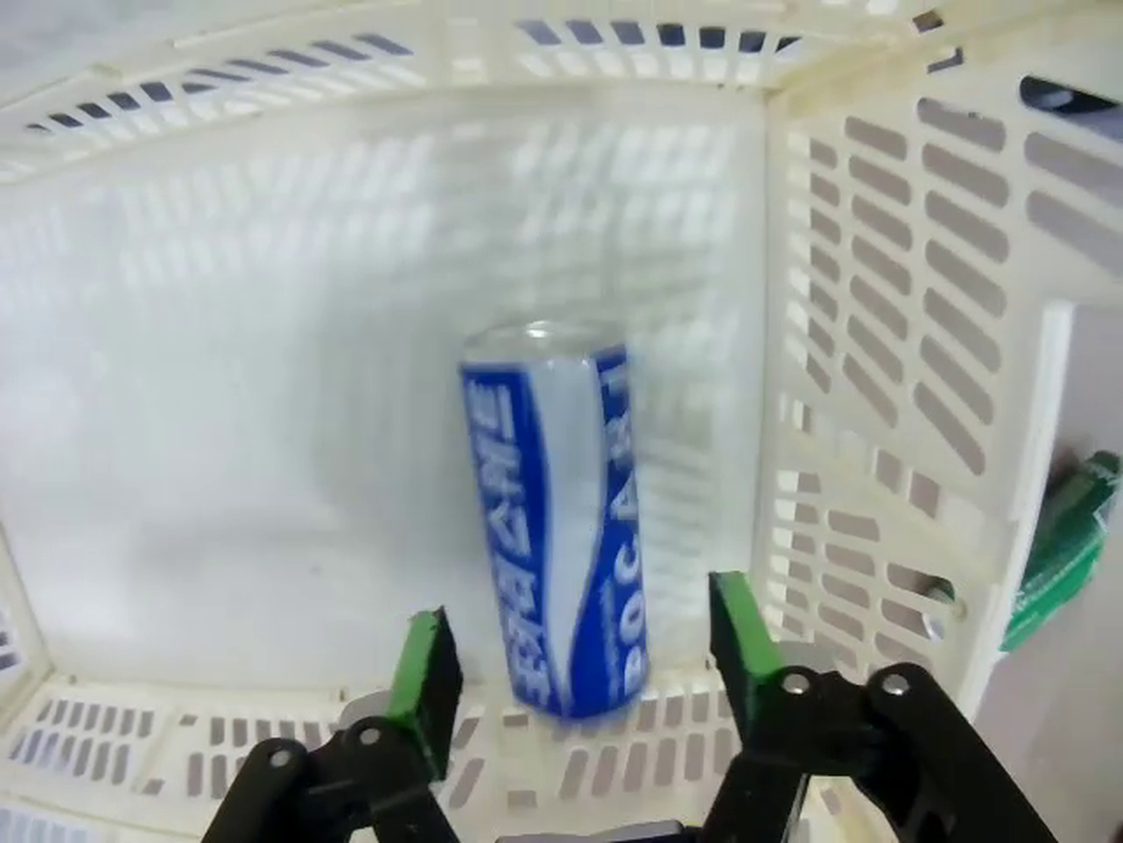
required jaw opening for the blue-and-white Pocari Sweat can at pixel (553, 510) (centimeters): 4.8
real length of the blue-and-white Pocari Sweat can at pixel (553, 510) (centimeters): 14.1
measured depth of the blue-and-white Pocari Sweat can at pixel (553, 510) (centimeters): 18.8
